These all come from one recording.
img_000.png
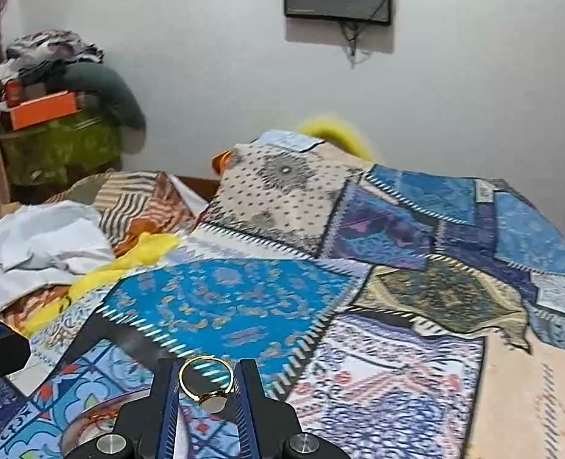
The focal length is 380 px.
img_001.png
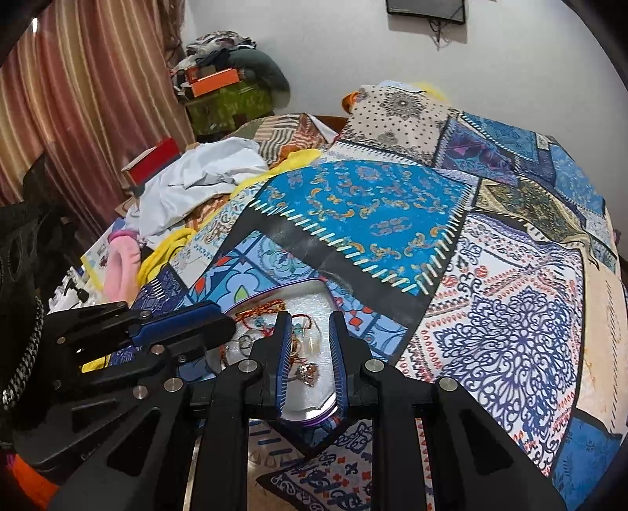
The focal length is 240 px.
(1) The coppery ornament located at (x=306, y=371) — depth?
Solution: 134 mm
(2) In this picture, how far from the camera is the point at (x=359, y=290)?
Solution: 198 mm
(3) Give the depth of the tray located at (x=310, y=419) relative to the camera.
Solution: 109 mm
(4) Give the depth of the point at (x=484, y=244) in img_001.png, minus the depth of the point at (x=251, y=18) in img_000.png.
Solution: -1139 mm
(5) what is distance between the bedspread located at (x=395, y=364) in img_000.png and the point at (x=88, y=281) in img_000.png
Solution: 412 mm
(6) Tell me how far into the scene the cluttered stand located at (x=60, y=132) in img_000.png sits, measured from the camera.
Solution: 1299 mm
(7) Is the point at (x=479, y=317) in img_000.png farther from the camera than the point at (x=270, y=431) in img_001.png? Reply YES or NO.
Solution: YES
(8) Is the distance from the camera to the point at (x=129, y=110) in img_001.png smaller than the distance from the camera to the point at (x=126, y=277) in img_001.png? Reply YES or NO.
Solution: NO
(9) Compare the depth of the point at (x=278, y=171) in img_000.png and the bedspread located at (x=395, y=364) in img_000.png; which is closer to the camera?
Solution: the bedspread located at (x=395, y=364) in img_000.png
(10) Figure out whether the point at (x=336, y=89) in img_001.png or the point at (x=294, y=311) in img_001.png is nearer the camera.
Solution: the point at (x=294, y=311) in img_001.png
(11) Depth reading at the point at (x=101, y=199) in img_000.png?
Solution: 1043 mm
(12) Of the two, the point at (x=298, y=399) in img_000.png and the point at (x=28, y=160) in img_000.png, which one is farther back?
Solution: the point at (x=28, y=160) in img_000.png
